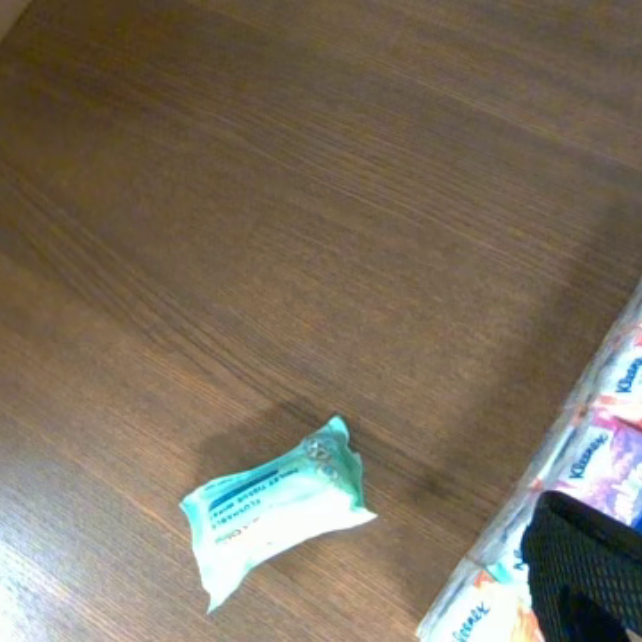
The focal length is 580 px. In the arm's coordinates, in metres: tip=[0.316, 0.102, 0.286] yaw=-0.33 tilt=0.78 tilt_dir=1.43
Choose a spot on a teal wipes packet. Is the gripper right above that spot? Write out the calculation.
Teal wipes packet: pixel (268, 507)
Going straight down, the gripper lands at: (322, 513)
Offset right in the picture ≈ -0.032 m
Offset up in the picture ≈ 0.003 m
Picture right, in the arm's axes = (cos(yaw), sin(yaw)) = (cos(-0.33), sin(-0.33)) = (0.946, -0.324)
Picture up, in the arm's axes = (-sin(yaw), cos(yaw)) = (0.324, 0.946)
Move = offset right * picture right + offset up * picture up = -0.032 * (0.946, -0.324) + 0.003 * (0.324, 0.946) = (-0.029, 0.013) m
New position = tip + move = (0.316, 0.102) + (-0.029, 0.013) = (0.287, 0.115) m
Distance to move = sqrt((-0.029)^2 + 0.013^2) = 0.032 m
Lined up (within 0.02 m)? 0.032 >= 0.02, so no
